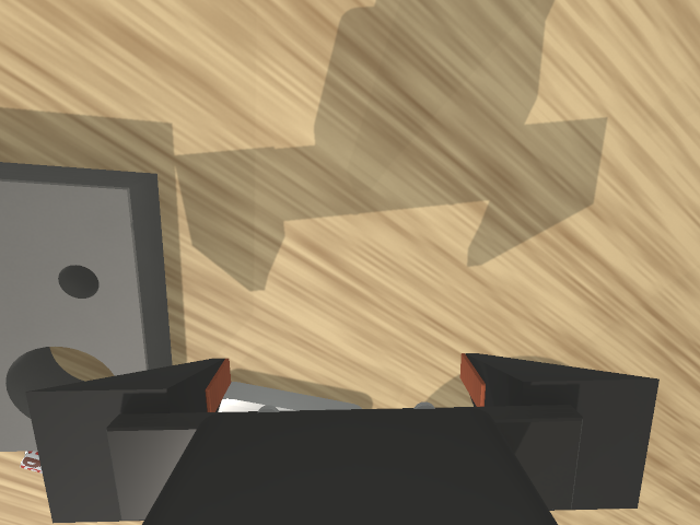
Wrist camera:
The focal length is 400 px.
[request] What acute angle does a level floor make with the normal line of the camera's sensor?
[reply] 67°
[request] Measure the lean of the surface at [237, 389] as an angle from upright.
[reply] 0°
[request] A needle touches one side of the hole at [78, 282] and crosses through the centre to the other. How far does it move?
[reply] 0.01 metres
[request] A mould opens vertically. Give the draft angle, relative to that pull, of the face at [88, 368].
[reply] 90°
